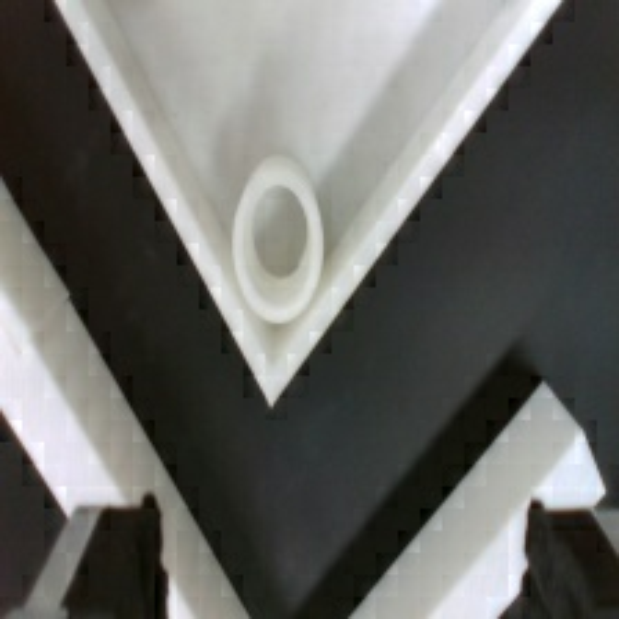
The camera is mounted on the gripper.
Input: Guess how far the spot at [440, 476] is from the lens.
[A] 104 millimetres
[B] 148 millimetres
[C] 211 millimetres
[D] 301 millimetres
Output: [C]
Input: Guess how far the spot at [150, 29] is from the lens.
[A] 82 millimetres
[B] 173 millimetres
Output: [B]
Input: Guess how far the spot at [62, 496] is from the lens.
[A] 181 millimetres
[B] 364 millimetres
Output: [A]
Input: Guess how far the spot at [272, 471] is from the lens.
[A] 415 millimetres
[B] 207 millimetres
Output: [B]
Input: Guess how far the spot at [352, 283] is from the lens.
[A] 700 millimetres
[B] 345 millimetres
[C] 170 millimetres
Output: [C]
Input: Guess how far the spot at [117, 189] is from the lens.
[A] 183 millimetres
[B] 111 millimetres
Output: [A]
